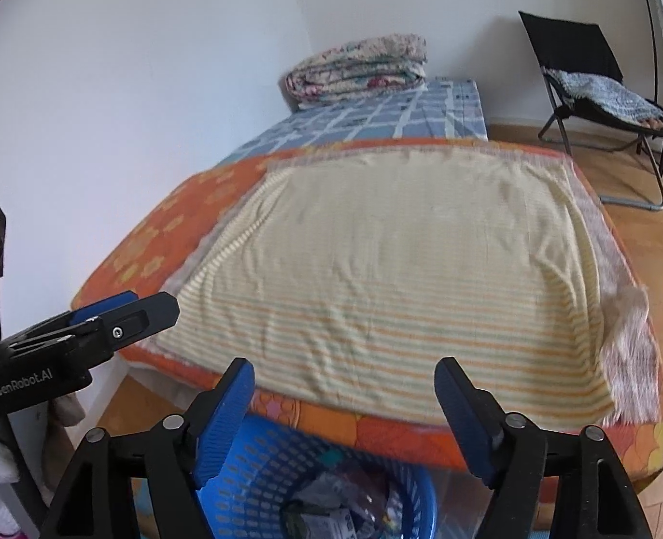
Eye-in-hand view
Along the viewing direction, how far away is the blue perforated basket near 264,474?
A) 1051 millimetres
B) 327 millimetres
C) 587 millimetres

B) 327 millimetres

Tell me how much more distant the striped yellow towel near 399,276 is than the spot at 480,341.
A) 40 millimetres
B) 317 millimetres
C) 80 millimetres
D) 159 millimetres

C) 80 millimetres

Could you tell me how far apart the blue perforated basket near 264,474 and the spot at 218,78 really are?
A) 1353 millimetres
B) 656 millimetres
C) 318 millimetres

A) 1353 millimetres

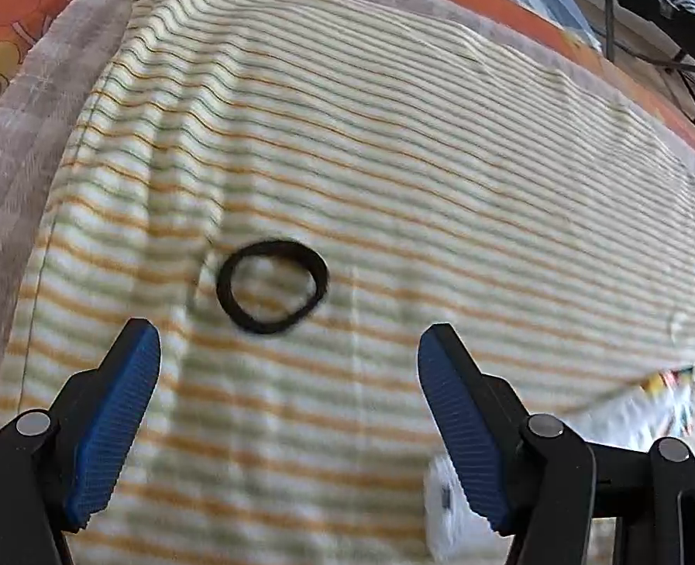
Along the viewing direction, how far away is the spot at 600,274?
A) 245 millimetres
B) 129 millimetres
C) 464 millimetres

A) 245 millimetres

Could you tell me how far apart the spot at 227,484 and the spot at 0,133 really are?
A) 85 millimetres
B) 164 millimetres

B) 164 millimetres

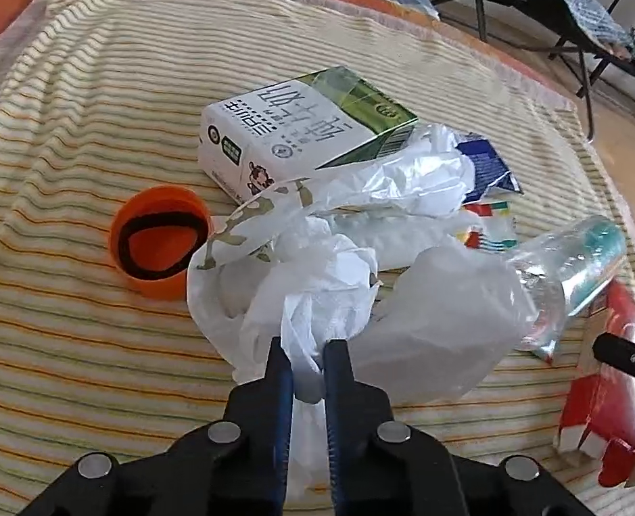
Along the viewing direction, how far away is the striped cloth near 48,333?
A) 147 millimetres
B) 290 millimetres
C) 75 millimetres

A) 147 millimetres

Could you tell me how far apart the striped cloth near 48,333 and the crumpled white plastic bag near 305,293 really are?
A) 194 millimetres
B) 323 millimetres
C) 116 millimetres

C) 116 millimetres

